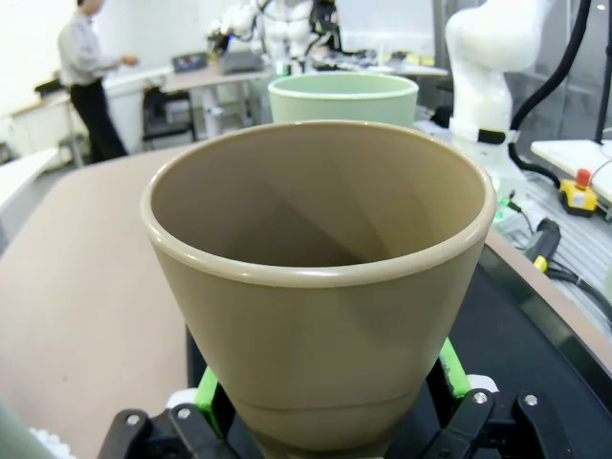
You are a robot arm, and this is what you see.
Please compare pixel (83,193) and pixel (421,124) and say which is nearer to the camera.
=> pixel (83,193)
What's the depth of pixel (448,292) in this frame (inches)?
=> 2.5
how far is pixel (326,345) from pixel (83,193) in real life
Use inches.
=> 21.7
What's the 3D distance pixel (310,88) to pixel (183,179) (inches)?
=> 6.3
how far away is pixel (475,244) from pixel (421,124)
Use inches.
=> 84.5
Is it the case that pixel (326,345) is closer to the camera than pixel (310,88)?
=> Yes
